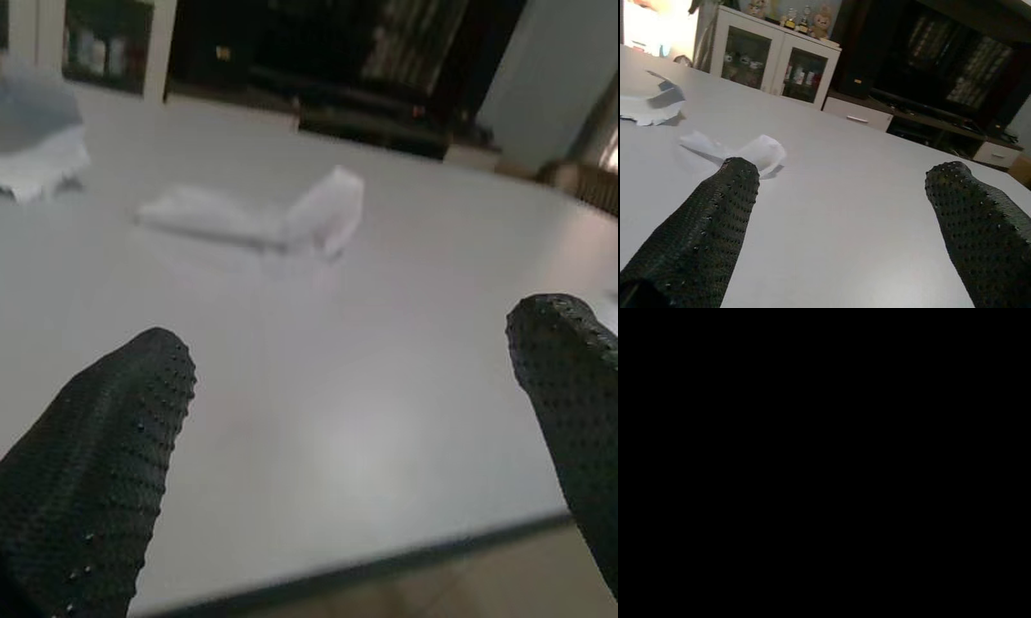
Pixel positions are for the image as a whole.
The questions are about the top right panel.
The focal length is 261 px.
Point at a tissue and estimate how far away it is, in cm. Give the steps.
Position in the image: (749, 150)
Edge pixels: (685, 135), (782, 160)
Span in the image = sqrt((782 - 685)^2 + (160 - 135)^2) = 100 px
Actual span ≈ 15.6 cm
Depth = focal length * actual span / span in the image = 261 * 15.6 / 100 = 40.7 cm
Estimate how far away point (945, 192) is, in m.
0.086
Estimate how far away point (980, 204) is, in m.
0.074
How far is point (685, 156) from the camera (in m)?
0.374
